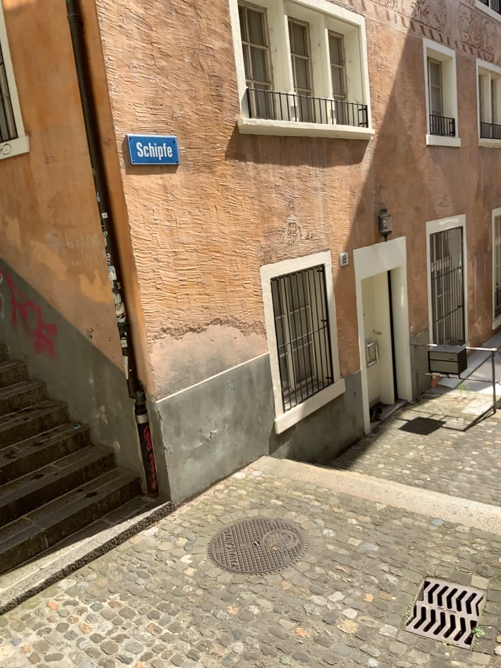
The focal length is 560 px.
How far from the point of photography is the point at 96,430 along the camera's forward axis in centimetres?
499

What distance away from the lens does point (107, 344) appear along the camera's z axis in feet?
15.1

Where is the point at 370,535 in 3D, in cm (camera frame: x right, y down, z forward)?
(86, 146, 401)

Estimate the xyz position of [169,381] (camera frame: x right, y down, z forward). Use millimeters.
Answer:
(-676, 404, 4605)

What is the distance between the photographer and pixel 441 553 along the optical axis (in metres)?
3.74

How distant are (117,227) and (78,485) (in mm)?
2139

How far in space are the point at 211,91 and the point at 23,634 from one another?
425 cm

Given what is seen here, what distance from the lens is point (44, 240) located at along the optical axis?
4.73 meters

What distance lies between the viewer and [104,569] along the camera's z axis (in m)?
3.89

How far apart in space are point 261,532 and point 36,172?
3.33 metres

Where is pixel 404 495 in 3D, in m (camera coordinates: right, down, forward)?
(1.24, 1.32, 4.51)

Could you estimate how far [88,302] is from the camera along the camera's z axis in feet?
15.3

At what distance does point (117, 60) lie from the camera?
4.00 meters

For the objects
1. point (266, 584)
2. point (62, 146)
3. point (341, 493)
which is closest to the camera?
point (266, 584)

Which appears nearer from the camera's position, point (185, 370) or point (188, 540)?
point (188, 540)

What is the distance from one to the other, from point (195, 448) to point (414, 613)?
2302 millimetres

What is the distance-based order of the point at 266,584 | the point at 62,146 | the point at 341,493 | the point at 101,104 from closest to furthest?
the point at 266,584
the point at 101,104
the point at 62,146
the point at 341,493

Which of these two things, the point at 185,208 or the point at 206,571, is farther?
the point at 185,208

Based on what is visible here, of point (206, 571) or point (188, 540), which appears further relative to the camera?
point (188, 540)

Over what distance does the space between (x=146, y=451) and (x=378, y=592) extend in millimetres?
2118

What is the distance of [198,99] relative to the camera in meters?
4.67

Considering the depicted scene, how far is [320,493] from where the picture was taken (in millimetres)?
4699

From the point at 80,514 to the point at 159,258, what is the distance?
210 centimetres
